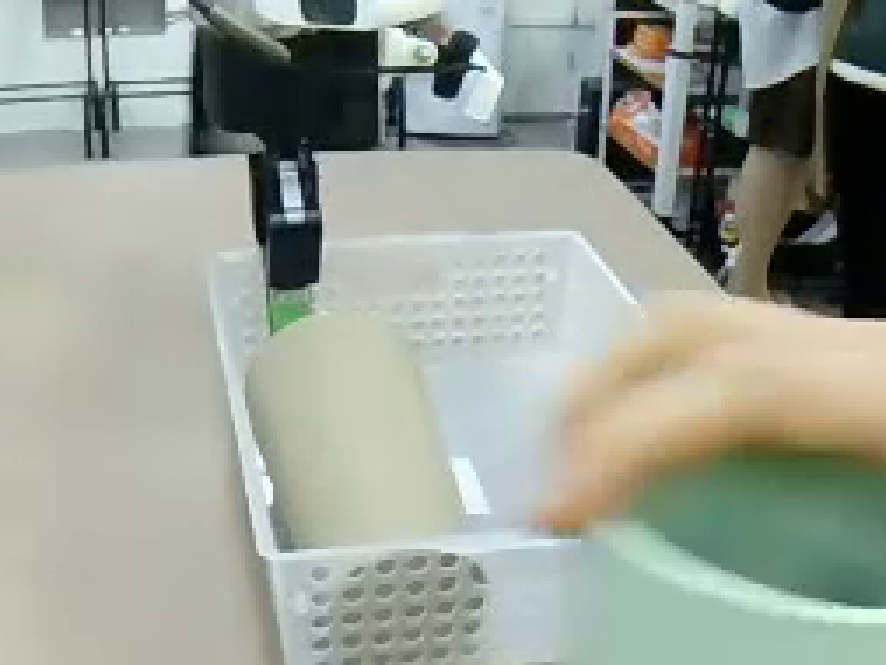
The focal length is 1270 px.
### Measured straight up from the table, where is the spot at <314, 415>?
3.1 inches

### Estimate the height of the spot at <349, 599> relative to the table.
2.1 inches

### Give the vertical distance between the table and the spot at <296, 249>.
4.2 inches

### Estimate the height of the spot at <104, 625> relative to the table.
0.0 inches

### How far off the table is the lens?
12.9 inches

